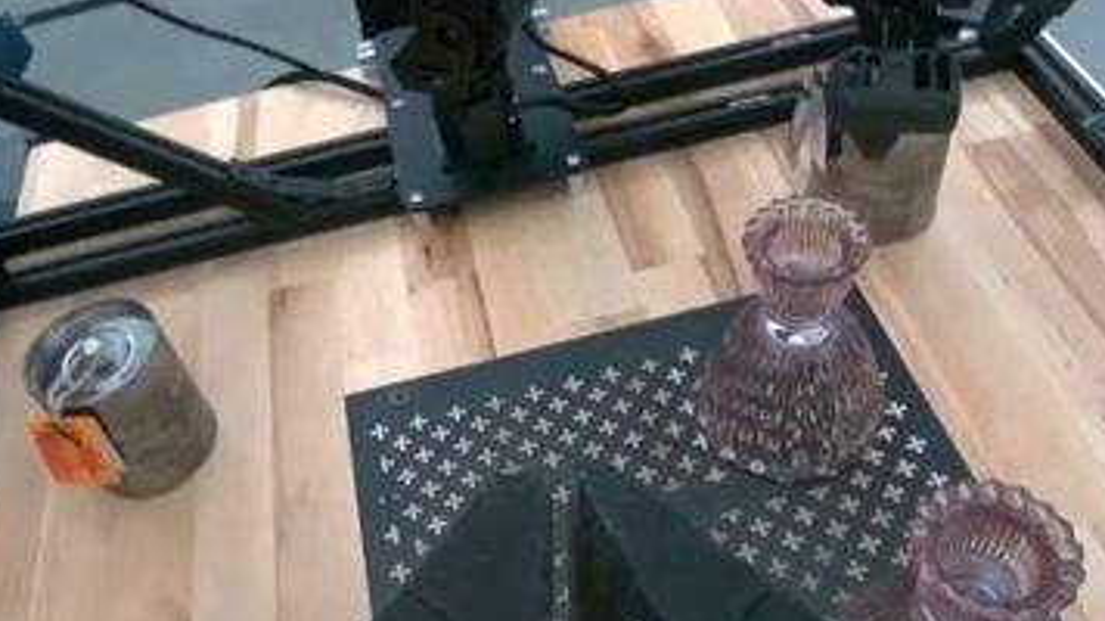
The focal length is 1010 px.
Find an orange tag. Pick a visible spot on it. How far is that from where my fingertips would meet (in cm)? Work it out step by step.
Where the fingertips would meet: at (561, 504), depth ≈ 10.9 cm
Orange tag: at (76, 448), depth ≈ 53.2 cm
Forward = object depth − fingertip depth = 53.2 − 10.9 = 42.3 cm
Right of the fingertips ≈ -21.5 cm
Down from the fingertips ≈ 4.3 cm
Distance = √(forward² + right² + down²) = √(42.3² + (-21.5)² + 4.3²) = 47.6 cm
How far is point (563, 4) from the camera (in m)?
2.295
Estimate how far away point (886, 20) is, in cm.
47.5
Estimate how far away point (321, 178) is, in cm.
73.2
